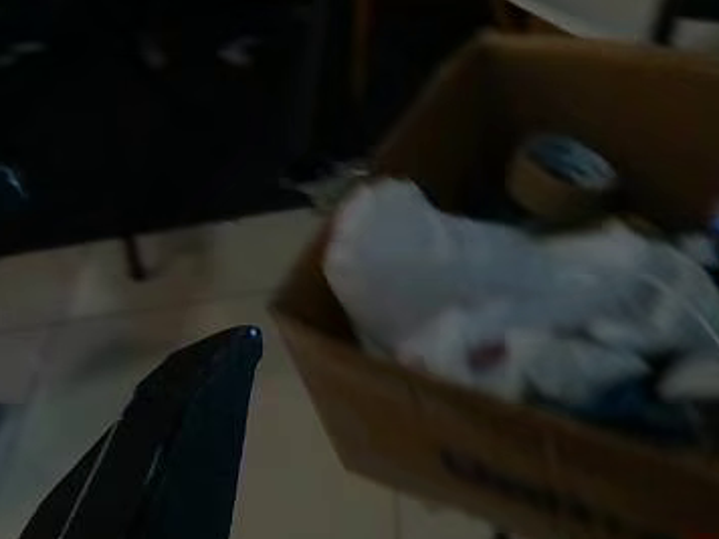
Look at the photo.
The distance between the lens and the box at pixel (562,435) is 382 mm.
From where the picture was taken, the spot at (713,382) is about 399 mm away.
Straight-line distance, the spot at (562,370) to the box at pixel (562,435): 41 mm.
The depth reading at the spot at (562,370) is 413 mm.
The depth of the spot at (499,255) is 442 mm.
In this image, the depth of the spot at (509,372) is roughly 416 mm.
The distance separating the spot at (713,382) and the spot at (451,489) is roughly 178 mm.
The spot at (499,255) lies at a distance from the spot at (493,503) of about 152 mm.
